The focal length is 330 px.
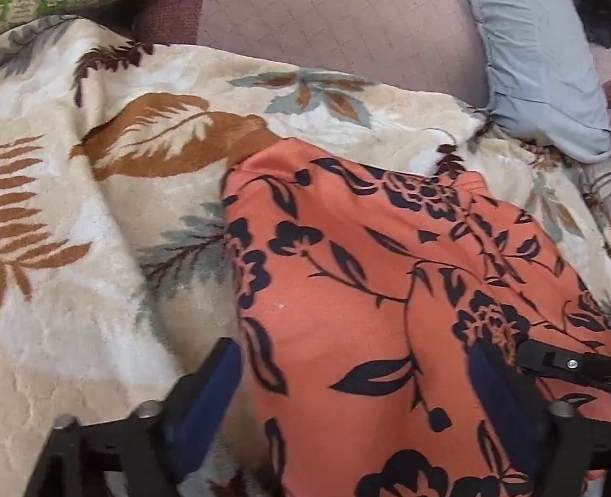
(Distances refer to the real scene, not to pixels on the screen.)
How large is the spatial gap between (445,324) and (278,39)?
15.73 inches

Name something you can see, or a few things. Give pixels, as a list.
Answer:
- blanket (32, 314)

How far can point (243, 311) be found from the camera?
0.459 feet

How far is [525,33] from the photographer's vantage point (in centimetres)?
31.9

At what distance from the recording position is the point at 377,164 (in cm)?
29.0

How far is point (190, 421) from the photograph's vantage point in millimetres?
73

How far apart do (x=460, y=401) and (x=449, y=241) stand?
0.371ft

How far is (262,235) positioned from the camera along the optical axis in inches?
6.01

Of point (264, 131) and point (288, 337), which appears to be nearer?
point (288, 337)

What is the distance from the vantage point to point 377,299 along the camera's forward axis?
5.40 inches

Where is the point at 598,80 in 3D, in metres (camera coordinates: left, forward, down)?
(-0.596, 0.412, -0.366)

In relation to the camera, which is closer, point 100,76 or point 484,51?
point 100,76

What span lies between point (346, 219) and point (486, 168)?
11.06 inches

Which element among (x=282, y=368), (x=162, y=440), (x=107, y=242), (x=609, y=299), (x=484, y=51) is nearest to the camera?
(x=162, y=440)

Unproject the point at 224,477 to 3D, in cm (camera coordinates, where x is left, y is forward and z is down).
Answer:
(3.8, 11.2, 9.6)

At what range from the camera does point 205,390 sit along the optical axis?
0.083m

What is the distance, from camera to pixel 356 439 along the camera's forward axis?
10.3 cm

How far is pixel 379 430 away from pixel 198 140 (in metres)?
0.233
